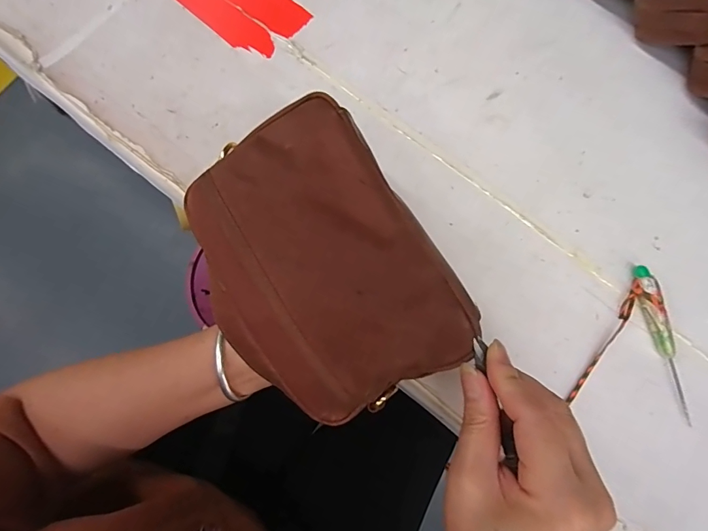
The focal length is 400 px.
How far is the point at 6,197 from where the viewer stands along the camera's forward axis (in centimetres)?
119.6

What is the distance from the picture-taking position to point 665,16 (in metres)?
0.353

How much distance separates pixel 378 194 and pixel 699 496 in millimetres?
322

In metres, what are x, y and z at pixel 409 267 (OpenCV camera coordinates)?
(0.030, 0.001, 0.227)

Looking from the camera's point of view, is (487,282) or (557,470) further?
(487,282)

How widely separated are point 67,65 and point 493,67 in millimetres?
362

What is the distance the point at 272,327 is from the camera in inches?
9.23

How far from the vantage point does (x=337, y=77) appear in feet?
1.136

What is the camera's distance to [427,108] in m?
0.347

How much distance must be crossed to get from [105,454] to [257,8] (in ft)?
1.246

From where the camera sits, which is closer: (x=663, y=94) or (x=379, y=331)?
(x=379, y=331)

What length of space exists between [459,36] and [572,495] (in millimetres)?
351

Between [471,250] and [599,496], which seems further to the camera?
[471,250]

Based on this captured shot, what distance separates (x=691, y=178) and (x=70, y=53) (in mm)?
532

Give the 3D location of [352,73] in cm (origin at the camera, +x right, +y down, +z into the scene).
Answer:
(-0.2, -16.5, 34.9)

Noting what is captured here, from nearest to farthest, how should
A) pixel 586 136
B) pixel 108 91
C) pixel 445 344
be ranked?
pixel 445 344
pixel 108 91
pixel 586 136

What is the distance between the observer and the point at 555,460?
0.624 ft

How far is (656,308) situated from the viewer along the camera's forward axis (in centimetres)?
32.0

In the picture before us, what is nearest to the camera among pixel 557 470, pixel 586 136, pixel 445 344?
pixel 557 470

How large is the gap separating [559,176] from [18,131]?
1.500m

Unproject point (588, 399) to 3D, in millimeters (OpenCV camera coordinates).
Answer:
(173, 100, 315)

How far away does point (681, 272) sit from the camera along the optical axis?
0.344 m

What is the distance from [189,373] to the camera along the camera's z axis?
0.263 metres
